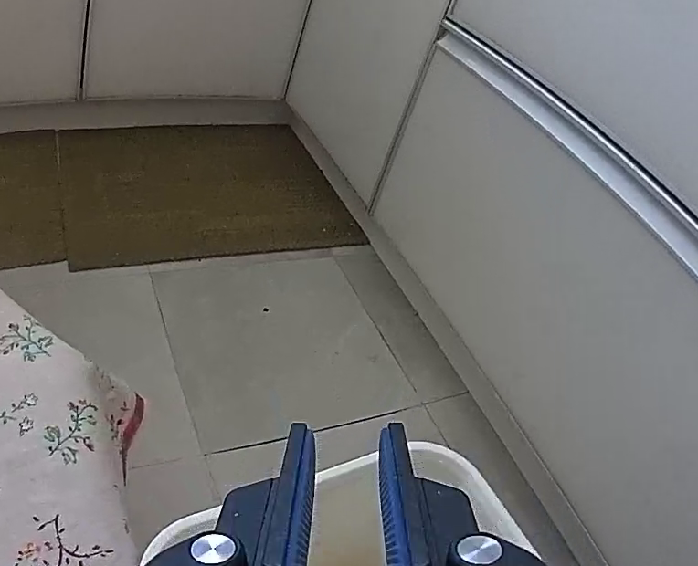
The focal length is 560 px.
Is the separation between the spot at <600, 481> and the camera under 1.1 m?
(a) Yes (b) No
(a)
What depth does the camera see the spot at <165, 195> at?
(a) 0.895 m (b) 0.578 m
(a)
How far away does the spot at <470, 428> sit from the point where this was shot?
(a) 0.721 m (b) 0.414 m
(a)
